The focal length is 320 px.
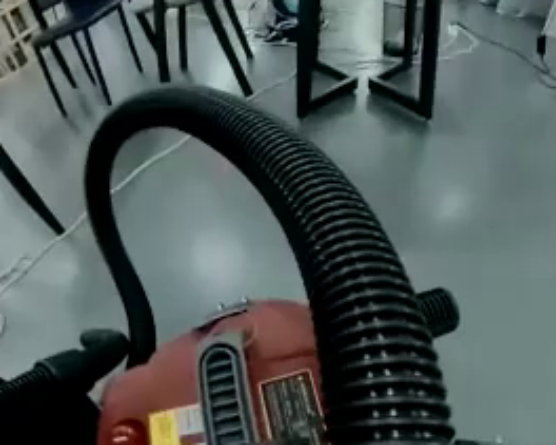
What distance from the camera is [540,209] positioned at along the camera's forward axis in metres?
0.778

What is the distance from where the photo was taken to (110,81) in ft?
6.133

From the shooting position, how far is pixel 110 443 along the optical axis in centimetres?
21.0

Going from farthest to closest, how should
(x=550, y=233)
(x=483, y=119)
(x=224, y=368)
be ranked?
(x=483, y=119), (x=550, y=233), (x=224, y=368)

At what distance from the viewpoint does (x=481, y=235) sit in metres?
0.756

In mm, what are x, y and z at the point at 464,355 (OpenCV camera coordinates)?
(388, 281, 558)

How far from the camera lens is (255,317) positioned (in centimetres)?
24.9

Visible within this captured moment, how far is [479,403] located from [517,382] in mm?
106

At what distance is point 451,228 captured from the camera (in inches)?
30.95

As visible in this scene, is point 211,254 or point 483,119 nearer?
point 211,254

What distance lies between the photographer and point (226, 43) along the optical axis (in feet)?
4.043

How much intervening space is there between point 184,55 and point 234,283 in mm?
1393

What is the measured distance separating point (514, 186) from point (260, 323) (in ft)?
3.298

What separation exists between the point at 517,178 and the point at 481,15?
2.082 meters

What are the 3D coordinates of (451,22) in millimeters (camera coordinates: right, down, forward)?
(1116, -1494, 1924)

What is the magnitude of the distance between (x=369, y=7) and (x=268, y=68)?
1.225 m

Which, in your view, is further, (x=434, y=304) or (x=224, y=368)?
(x=434, y=304)

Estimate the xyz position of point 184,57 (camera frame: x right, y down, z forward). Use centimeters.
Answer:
(-51.9, -86.0, 170.1)

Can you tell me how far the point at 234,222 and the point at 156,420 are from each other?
76.7 centimetres

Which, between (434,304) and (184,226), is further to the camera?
(184,226)

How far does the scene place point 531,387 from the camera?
1.542 feet

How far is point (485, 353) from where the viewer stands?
0.549 m

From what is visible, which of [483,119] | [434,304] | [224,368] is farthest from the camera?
[483,119]
